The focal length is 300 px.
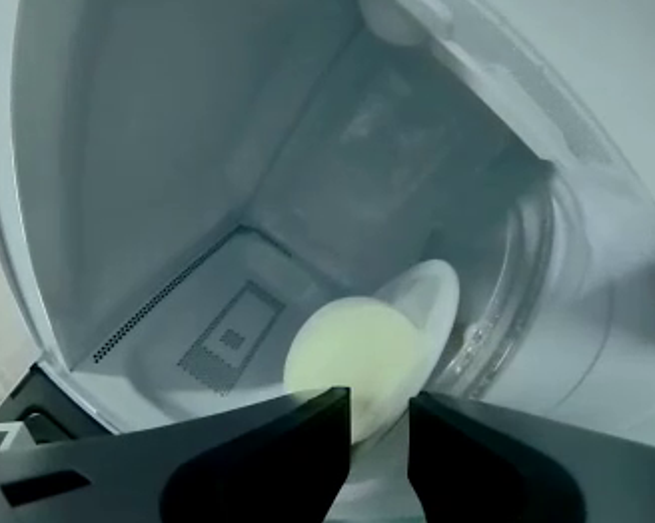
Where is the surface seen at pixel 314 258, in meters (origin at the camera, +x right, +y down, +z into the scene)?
(-0.017, -0.004, 0.395)

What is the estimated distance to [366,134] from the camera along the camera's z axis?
11.28 inches

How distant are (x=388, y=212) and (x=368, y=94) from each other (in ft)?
0.409

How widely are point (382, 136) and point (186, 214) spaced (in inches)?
7.93

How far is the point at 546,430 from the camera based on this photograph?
58 mm

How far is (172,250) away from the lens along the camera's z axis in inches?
11.25

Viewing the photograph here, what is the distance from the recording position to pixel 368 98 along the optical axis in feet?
0.872

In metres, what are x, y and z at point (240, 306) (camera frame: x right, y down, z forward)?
(-0.099, 0.051, 0.345)

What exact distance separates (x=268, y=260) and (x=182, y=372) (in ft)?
0.560

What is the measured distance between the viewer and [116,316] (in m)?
0.239

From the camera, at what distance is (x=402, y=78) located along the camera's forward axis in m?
0.244

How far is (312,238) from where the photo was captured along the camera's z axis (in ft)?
1.252

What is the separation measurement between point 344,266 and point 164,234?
20.8cm

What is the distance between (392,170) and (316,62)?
12.8 centimetres

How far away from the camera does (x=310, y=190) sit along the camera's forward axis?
1.135 ft

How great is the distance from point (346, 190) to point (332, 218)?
4.1 cm

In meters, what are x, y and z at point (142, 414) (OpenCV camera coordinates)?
(-0.145, 0.117, 0.212)

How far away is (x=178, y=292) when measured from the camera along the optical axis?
301 mm
